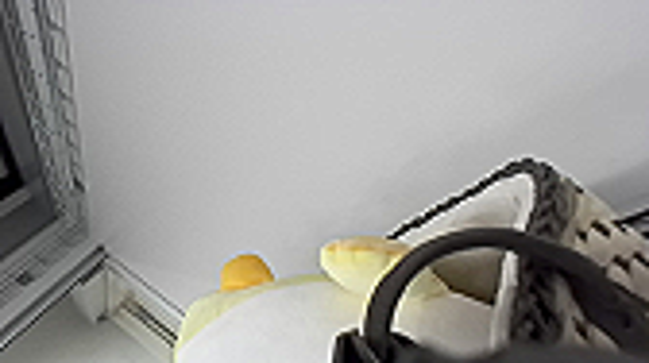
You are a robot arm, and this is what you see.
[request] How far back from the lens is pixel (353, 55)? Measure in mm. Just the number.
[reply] 343
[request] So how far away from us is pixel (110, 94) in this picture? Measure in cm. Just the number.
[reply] 63.7
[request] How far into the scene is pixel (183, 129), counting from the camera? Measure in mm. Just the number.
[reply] 589
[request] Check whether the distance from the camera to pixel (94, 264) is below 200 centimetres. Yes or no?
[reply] Yes
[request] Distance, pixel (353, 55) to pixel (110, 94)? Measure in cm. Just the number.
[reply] 52.0
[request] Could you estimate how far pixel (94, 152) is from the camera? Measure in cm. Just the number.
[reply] 84.2
